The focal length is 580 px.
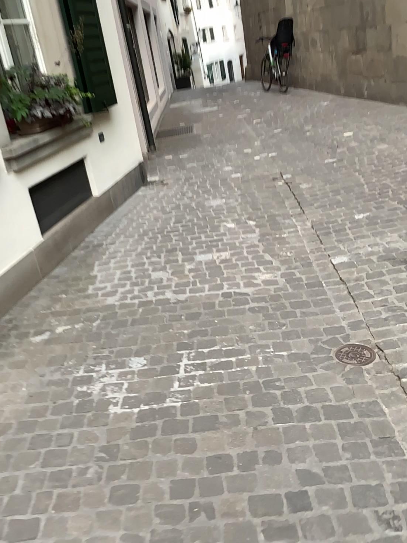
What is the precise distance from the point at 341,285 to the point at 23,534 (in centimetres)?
210

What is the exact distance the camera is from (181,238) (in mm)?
4362

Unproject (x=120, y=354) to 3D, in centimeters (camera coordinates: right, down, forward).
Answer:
(-41, 41, 287)

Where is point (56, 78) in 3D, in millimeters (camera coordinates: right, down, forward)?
(-1078, -1423, 4266)

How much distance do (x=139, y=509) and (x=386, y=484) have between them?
0.80m

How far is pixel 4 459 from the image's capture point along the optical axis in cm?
221

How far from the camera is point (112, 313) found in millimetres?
3317

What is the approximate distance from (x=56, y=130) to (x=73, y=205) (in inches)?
24.8

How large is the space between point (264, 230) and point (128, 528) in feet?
9.20

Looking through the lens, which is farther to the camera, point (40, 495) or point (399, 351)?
point (399, 351)

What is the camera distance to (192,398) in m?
2.46

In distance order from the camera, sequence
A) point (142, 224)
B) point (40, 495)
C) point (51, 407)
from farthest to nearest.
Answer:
point (142, 224) → point (51, 407) → point (40, 495)

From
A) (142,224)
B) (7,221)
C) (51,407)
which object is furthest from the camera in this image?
(142,224)

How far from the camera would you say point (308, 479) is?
1961 mm

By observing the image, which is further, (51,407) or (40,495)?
(51,407)

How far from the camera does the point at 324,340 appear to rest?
9.09ft

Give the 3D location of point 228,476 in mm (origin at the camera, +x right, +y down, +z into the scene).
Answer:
(85, 702, 2014)

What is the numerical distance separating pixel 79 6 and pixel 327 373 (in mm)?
3822

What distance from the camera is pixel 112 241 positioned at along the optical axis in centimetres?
452

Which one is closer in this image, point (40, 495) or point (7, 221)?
point (40, 495)

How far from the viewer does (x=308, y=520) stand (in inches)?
70.8

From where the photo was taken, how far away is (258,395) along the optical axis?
7.97 ft

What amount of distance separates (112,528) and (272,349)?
1.19 metres
